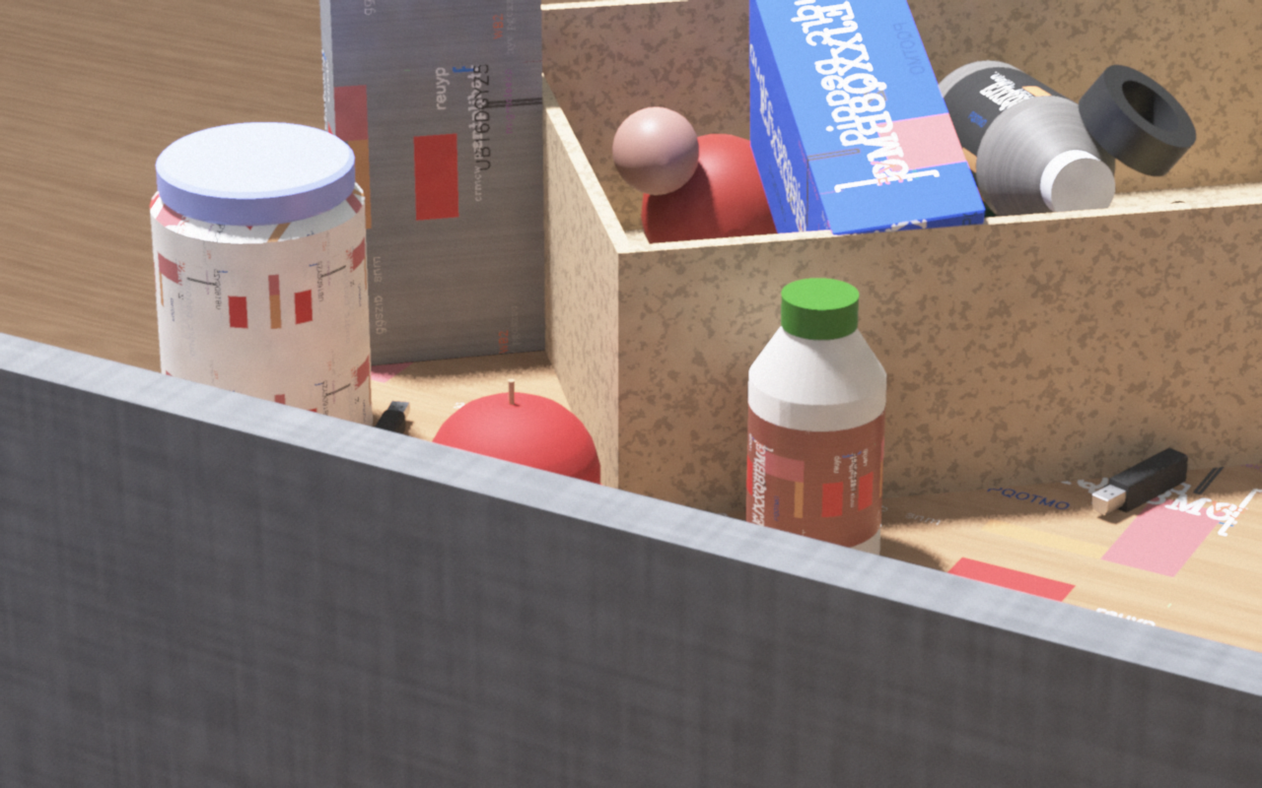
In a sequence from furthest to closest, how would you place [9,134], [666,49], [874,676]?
1. [9,134]
2. [666,49]
3. [874,676]

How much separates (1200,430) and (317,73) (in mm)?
2806

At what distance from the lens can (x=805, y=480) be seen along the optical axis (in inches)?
49.29

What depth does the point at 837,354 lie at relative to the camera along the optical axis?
1.240m

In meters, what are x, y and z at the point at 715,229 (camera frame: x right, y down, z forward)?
(0.039, -0.075, 1.482)

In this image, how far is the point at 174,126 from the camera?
3888 millimetres

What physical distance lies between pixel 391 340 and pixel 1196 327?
36.0 centimetres

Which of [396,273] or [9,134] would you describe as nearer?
[396,273]

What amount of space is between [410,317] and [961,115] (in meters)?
0.273

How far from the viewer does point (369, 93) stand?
1.396m

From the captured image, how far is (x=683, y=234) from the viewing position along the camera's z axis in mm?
1486

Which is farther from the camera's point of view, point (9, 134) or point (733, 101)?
point (9, 134)

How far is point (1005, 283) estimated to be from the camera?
4.285 ft

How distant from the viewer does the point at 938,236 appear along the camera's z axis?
50.82 inches

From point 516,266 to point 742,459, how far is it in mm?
182

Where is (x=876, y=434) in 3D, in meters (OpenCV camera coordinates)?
(0.096, 0.016, 1.257)

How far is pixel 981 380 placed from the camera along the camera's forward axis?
1.323 meters
